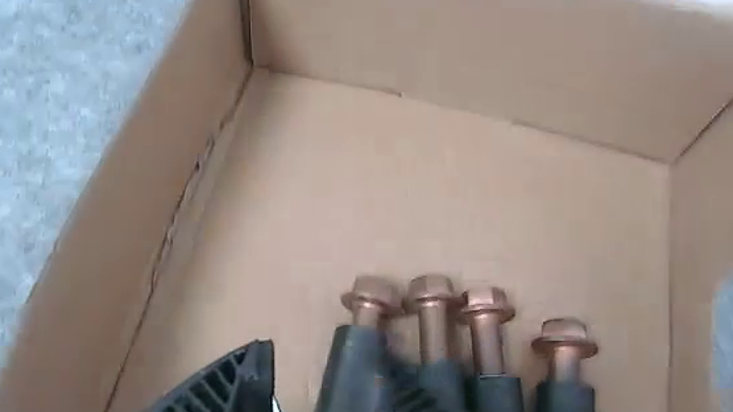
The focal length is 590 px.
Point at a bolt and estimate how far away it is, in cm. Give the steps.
Location: (488, 308)
Edges: (477, 373), (491, 287)
Size in pixels = √((491 - 477)² + (373 - 287)²) = 87 px
Physical size ≈ 2.9 cm
Depth = focal length × physical size / size in pixels = 590 × 2.9 / 87 = 19.7 cm
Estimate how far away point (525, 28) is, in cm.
21.0
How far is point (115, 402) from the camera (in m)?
0.191
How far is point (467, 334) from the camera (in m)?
0.200
